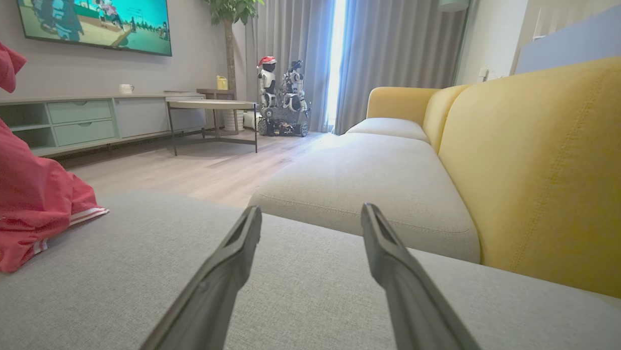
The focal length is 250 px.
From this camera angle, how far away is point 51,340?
19.0 centimetres

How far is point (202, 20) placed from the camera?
3066 millimetres

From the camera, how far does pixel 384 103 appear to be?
2.734 metres

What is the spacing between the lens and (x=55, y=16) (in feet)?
5.510

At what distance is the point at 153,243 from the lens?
1.082 ft

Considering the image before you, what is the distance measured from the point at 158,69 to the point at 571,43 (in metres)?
3.123

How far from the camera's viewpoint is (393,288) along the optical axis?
70 mm

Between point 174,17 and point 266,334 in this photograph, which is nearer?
point 266,334

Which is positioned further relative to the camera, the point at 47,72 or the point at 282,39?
the point at 282,39

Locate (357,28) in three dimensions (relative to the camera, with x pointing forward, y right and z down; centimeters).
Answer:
(336.1, 61.1, -190.0)

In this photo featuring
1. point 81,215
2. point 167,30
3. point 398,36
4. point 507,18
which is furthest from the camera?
point 398,36

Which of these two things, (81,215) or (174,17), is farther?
(174,17)

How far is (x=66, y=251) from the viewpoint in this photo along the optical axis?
0.305 meters

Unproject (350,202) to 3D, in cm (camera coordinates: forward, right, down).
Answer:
(58.2, 9.5, 6.5)

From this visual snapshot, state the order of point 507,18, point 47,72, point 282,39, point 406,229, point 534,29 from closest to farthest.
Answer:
point 406,229 → point 534,29 → point 507,18 → point 47,72 → point 282,39

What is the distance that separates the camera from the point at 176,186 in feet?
4.974

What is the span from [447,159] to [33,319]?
1.224m

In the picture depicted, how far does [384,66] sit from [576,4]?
225.3 cm

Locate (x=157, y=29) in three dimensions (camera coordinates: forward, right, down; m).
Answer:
(2.453, -1.491, -1.416)

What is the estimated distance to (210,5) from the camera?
3.130 m

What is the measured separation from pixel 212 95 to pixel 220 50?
0.954 metres

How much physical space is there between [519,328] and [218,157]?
2235mm

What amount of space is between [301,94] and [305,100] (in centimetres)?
30.5
